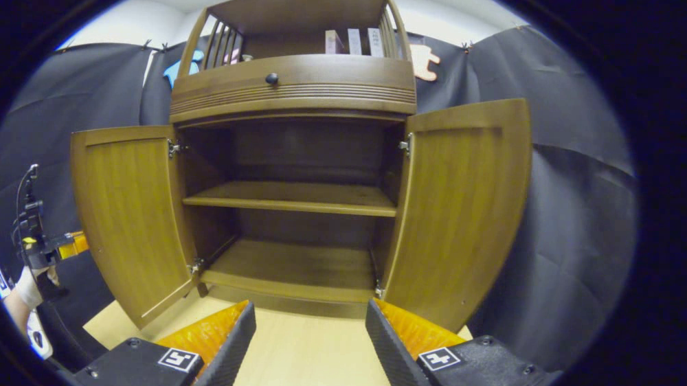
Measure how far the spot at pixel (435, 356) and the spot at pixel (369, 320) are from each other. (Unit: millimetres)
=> 75
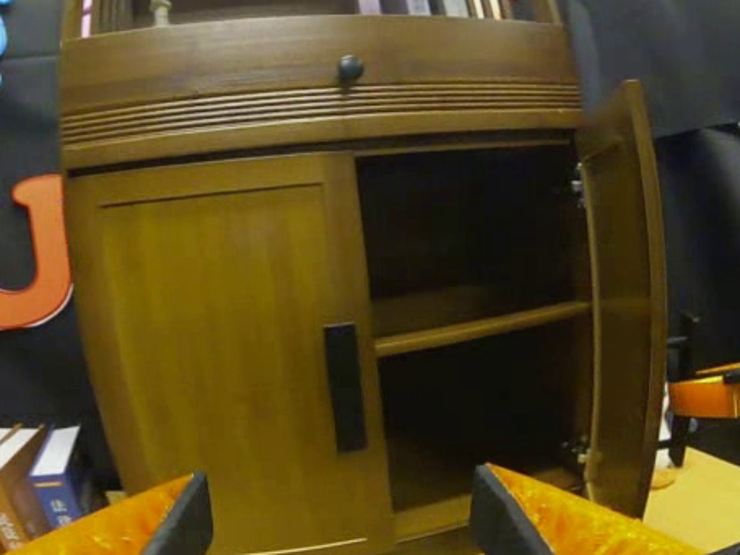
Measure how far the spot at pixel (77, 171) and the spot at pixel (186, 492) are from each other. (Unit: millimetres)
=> 372
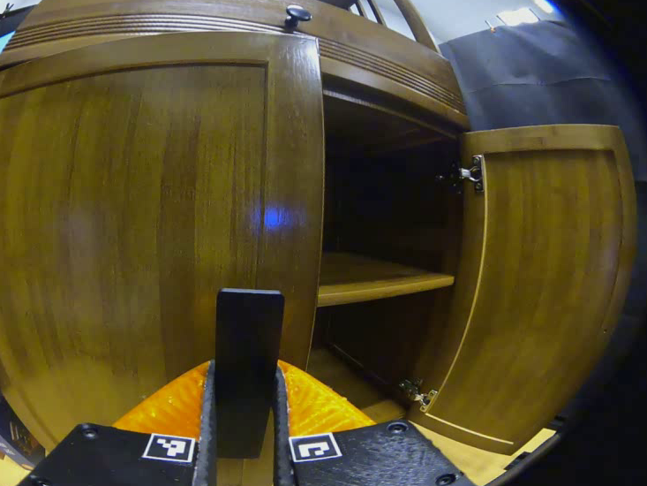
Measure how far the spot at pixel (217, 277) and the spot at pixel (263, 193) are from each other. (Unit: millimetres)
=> 57
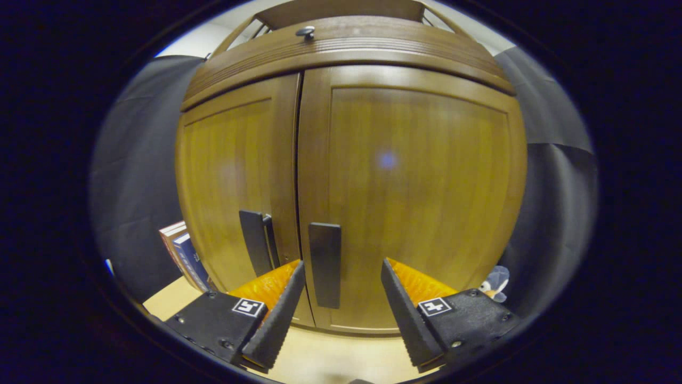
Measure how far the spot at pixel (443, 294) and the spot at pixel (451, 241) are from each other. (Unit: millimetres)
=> 109
